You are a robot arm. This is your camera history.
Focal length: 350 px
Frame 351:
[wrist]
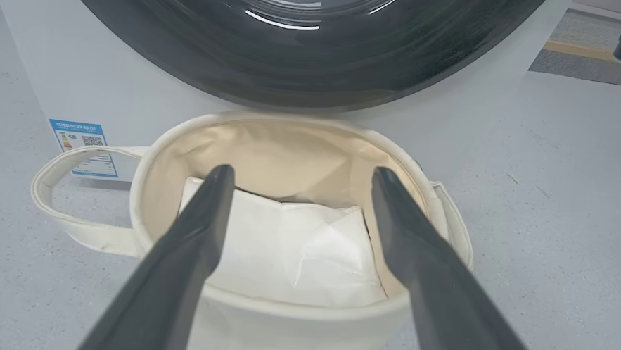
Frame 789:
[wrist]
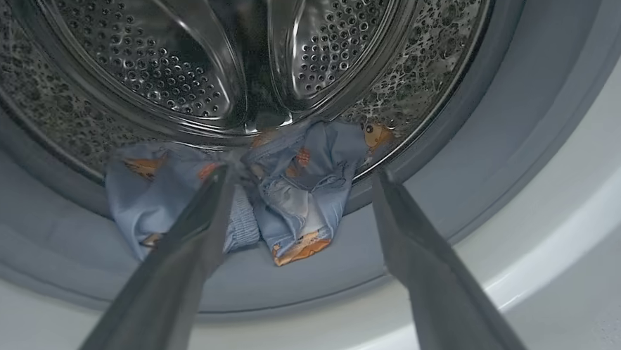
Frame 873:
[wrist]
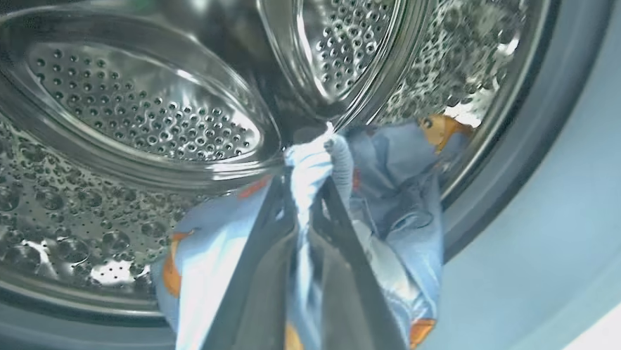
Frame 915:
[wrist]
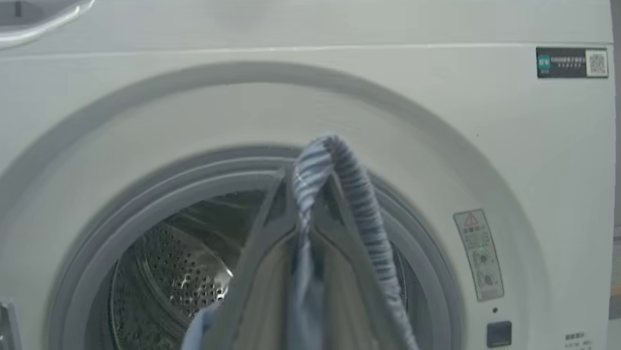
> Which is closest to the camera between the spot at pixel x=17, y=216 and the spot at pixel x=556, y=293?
The spot at pixel x=17, y=216 is in front.
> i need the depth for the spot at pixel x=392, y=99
Somewhere near 24.8 centimetres.
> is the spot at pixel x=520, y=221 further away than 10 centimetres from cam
Yes
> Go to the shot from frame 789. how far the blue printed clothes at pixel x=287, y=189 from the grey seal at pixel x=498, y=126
Around 14.4 centimetres, point to point.
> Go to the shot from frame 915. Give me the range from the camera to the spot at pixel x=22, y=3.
Depth: 21.3 centimetres.
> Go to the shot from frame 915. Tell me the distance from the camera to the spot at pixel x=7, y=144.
About 22.2 centimetres from the camera.
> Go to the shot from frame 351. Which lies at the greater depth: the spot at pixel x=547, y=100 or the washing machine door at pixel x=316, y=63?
The spot at pixel x=547, y=100 is farther.
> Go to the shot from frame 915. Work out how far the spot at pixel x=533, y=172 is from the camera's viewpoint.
Close to 26.3 centimetres.
